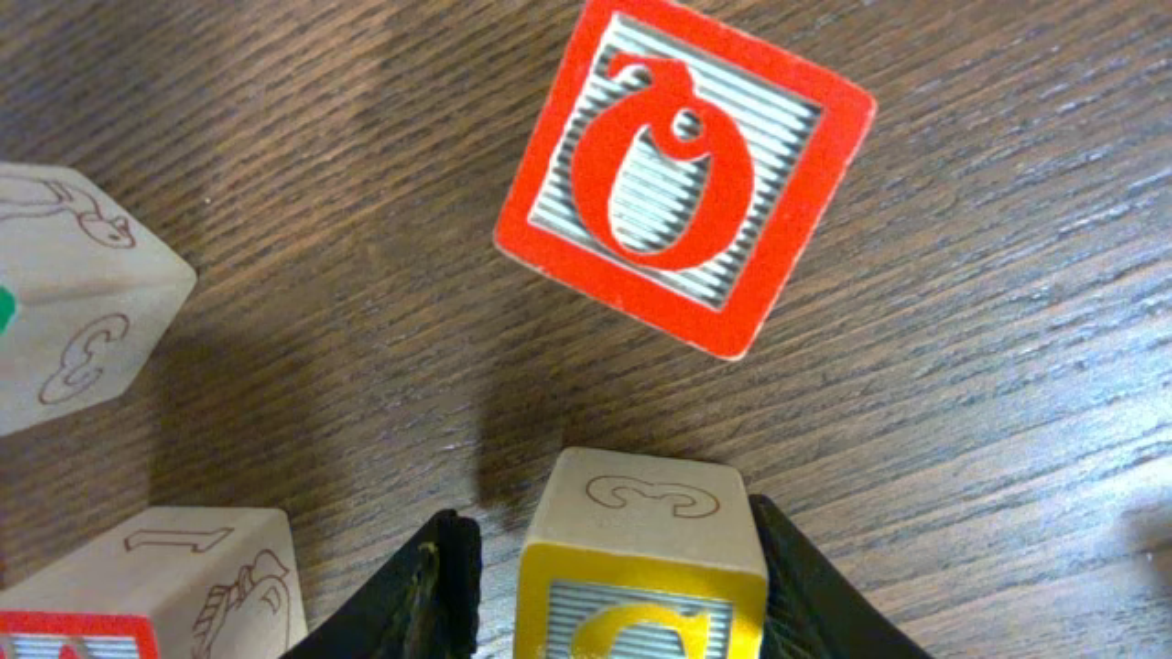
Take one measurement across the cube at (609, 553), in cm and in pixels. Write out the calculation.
Actual span ≈ 2.9 cm
Edges: (522, 553), (762, 553)
Apparent span = 762 - 522 = 240 px
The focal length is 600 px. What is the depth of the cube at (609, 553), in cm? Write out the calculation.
Depth = focal length × actual span / apparent span = 600 × 2.9 / 240 = 7.2 cm
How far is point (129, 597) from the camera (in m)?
0.09
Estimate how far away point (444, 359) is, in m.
0.10
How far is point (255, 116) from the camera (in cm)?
9.7
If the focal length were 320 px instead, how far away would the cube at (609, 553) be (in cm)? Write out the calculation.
Depth = focal length × actual span / apparent span = 320 × 2.9 / 240 = 3.9 cm
